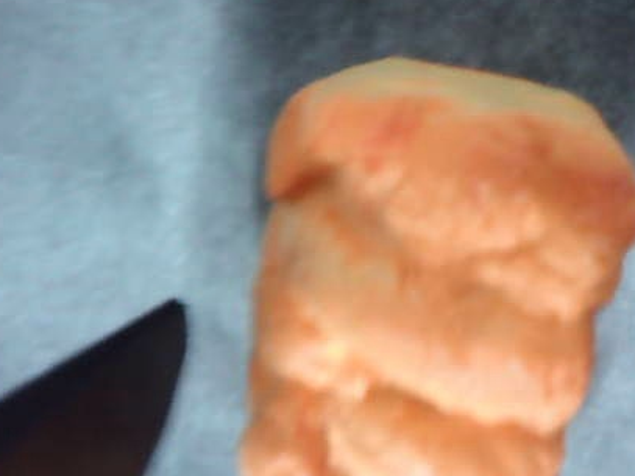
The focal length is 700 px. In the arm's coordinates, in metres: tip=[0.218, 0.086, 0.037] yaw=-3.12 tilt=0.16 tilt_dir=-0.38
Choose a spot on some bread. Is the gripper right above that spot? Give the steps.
Bread: at (442, 309)
Spot straight below the gripper: (420, 319)
Offset right in the image ≈ 0.005 m
Offset up in the image ≈ 0.019 m
Image right, in the arm's axes = (cos(yaw), sin(yaw)) = (cos(-3.12), sin(-3.12)) = (-1.000, -0.022)
Image up, in the arm's axes = (-sin(yaw), cos(yaw)) = (0.022, -1.000)
Move = offset right × image right + offset up × image up = 0.005 × (-1.000, -0.022) + 0.019 × (0.022, -1.000) = (-0.005, -0.019) m
Goal = tip + move = (0.218, 0.086) + (-0.005, -0.019) = (0.213, 0.067) m
Distance to move = √((-0.005)² + (-0.019)²) = 0.01965 m
Lined up (within 0.02 m)? 0.01965 < 0.02, so yes
